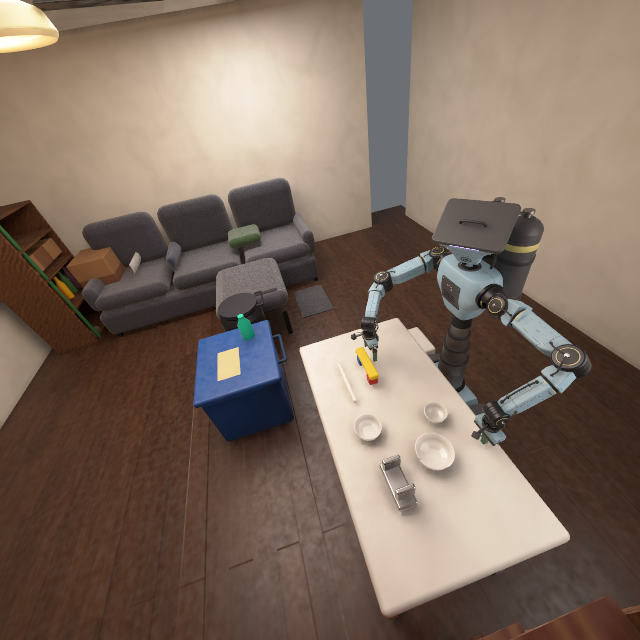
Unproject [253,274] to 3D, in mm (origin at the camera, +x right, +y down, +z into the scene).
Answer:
(-685, -469, 3004)

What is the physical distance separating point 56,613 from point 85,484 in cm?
74.0

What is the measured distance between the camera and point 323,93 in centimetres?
353.2

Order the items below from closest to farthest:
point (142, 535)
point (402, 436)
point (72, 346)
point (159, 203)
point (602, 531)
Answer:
1. point (402, 436)
2. point (602, 531)
3. point (142, 535)
4. point (72, 346)
5. point (159, 203)

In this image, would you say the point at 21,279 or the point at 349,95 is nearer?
the point at 21,279

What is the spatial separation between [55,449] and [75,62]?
3.639 metres

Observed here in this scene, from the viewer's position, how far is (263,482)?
6.536 ft

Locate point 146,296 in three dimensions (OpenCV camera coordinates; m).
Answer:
(-1.974, -0.267, 3.315)

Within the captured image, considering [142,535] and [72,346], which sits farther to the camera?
[72,346]

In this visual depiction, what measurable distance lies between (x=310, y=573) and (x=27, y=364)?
3639 millimetres

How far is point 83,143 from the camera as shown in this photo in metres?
3.225

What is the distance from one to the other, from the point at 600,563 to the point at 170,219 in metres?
4.493

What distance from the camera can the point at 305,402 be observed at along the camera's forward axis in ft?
7.952

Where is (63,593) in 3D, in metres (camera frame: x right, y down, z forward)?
(-1.492, 1.591, 1.696)

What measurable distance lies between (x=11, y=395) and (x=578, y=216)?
17.669ft

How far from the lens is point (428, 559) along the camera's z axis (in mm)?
976

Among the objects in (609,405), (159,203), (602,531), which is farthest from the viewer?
(159,203)

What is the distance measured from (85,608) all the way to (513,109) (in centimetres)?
466.2

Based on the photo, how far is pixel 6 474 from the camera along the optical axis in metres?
2.347

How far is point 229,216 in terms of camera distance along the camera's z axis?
13.418ft

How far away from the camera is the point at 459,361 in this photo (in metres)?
1.711

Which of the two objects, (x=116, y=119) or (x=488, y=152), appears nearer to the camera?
(x=488, y=152)

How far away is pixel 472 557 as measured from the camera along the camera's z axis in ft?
3.159
